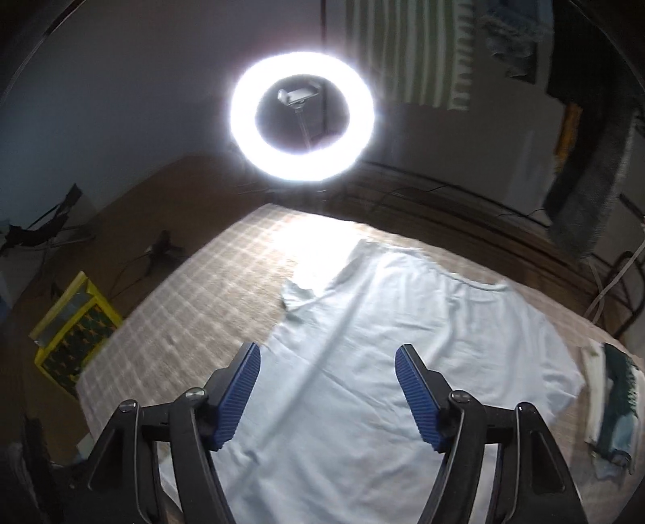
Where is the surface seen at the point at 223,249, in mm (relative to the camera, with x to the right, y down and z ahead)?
(-203, -58, 461)

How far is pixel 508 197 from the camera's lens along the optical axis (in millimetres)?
1017

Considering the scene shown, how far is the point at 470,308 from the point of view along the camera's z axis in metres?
0.333

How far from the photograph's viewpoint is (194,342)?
308 millimetres

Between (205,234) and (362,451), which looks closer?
(362,451)

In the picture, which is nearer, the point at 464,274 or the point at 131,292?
the point at 464,274

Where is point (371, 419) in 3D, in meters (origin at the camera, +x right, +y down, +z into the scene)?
(0.046, 0.145, 0.225)

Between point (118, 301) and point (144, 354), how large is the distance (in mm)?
720

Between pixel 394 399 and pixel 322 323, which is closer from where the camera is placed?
pixel 394 399

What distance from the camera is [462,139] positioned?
38.16 inches

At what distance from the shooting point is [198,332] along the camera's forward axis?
320 millimetres

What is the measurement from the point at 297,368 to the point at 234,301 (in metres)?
0.150

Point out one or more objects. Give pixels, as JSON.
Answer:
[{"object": "bright ring light", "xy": [302, 117]}, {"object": "yellow box", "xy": [73, 331]}]

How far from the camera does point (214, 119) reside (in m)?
1.829

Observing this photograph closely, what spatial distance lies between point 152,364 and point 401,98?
2.862ft

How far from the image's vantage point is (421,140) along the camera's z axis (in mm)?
1093

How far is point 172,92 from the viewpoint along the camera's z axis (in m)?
1.371

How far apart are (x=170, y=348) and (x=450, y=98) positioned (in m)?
0.872
